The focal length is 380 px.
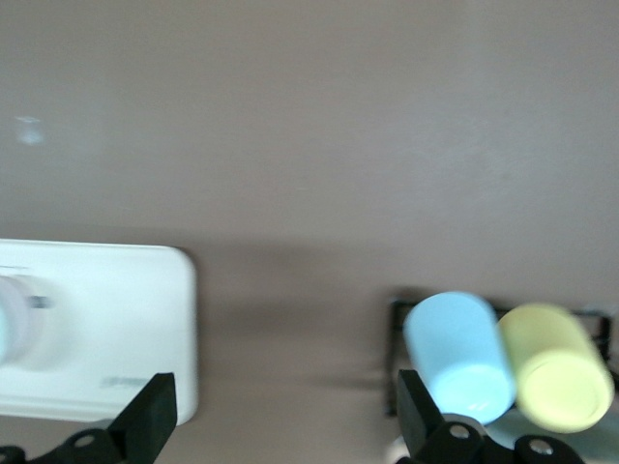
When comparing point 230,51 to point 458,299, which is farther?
point 230,51

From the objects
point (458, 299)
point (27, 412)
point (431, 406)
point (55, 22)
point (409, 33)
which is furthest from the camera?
point (27, 412)

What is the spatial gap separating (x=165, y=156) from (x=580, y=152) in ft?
1.481

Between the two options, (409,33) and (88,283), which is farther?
(88,283)

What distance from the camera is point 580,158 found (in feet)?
1.274

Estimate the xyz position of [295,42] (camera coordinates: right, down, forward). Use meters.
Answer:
(-0.019, -0.211, 0.405)

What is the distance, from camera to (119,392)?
1.517 feet

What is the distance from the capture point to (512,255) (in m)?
0.404

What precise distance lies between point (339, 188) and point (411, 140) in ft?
0.303

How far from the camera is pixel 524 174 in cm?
39.5

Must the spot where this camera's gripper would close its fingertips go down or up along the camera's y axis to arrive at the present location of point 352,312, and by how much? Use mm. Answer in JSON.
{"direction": "down", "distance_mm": 25}

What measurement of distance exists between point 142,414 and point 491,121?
0.408 m

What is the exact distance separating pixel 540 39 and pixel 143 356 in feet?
1.855

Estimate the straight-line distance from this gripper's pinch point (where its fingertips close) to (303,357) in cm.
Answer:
28.4

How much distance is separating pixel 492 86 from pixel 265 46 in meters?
0.246

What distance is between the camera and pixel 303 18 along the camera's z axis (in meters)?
0.401

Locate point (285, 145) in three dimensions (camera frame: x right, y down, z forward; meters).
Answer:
(-0.030, -0.101, 0.416)

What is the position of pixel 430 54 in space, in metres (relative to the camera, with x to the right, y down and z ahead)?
(0.125, -0.192, 0.393)

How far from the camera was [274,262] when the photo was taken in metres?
0.430

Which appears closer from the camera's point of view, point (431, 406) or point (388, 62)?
point (431, 406)

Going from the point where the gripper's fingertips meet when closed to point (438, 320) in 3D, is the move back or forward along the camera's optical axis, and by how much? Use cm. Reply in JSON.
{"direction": "forward", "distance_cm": 14.0}

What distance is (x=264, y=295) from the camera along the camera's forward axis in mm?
435

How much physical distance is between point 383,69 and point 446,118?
3.36 inches

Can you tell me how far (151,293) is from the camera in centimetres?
44.5

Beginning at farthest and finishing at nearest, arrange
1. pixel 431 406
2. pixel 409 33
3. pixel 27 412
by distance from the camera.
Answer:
pixel 27 412 → pixel 409 33 → pixel 431 406

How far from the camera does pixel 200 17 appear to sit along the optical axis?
1.352 feet

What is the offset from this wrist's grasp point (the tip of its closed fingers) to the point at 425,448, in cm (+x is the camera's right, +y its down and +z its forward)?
(4.0, -0.7, -6.7)
